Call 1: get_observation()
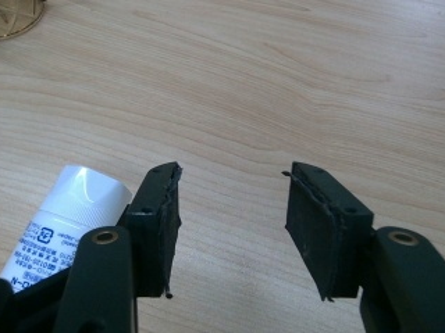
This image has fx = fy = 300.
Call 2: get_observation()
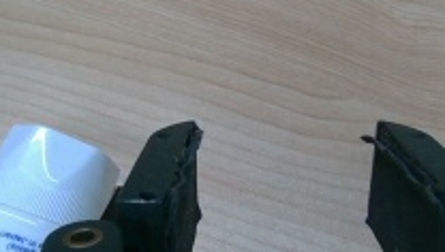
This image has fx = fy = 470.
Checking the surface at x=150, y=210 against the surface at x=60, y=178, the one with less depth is the surface at x=150, y=210.
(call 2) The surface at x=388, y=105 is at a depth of 18.5 cm.
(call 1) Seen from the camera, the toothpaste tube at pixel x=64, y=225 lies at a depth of 12.4 cm.
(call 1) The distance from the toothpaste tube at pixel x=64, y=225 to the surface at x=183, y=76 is 13.9 cm.
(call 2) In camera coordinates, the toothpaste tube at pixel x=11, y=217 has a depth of 12.6 cm.
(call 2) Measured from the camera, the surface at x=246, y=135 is 18.0 cm away.
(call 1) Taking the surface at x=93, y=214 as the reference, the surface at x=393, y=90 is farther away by 9.3 cm.
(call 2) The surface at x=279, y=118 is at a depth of 18.3 cm.
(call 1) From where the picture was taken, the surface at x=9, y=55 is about 22.4 cm away.
